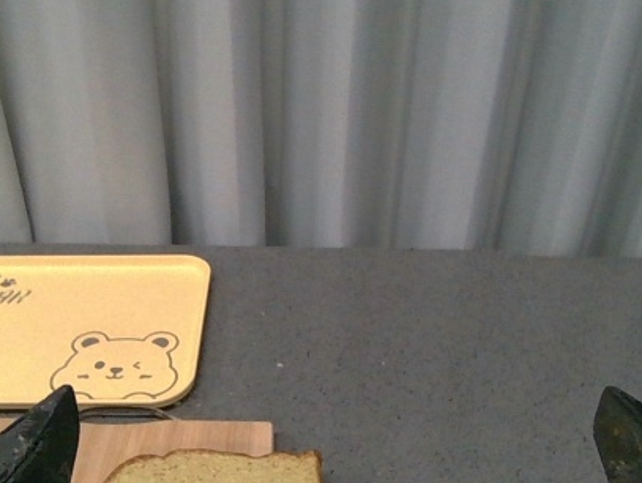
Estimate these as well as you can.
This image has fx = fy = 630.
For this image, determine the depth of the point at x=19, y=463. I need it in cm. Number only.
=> 7.6
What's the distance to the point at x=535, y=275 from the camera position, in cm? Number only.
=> 70.3
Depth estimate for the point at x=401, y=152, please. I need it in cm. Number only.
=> 73.2
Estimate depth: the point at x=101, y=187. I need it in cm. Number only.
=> 68.3
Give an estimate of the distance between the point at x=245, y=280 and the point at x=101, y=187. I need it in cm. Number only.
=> 19.2
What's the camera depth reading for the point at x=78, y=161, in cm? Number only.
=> 67.3
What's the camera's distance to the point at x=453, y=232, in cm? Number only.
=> 74.8
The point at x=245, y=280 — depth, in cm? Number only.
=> 67.1
